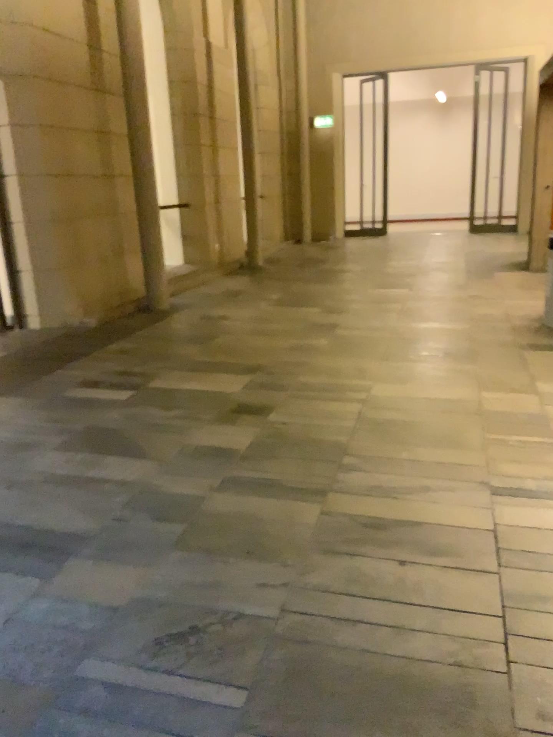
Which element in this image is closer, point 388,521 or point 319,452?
point 388,521

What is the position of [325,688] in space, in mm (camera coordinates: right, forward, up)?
(120, 1477, -784)

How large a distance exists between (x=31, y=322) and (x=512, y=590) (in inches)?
167

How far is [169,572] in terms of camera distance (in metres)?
1.94

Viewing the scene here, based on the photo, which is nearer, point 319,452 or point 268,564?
point 268,564

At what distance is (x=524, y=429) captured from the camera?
297cm

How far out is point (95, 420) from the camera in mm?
3217

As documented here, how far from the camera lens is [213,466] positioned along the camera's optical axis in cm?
268

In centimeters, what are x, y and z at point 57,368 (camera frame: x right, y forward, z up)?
(-145, 413, -5)

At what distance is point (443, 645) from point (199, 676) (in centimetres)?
63

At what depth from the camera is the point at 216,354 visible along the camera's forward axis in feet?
14.0

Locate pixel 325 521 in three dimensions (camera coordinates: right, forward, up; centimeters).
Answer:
(18, 221, -58)

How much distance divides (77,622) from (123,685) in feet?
0.96

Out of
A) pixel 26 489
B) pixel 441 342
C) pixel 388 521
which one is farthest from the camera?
pixel 441 342

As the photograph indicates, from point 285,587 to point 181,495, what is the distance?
73cm

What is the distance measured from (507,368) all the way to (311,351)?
1270 millimetres

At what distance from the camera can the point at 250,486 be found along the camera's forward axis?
249 cm

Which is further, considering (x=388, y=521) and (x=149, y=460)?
(x=149, y=460)

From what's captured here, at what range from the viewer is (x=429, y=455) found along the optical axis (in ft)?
8.88

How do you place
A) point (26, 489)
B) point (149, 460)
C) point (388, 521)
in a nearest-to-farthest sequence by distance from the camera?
point (388, 521)
point (26, 489)
point (149, 460)

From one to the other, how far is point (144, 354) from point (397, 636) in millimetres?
3070

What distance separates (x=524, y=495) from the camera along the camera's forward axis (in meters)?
2.36

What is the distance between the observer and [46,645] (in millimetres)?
1655
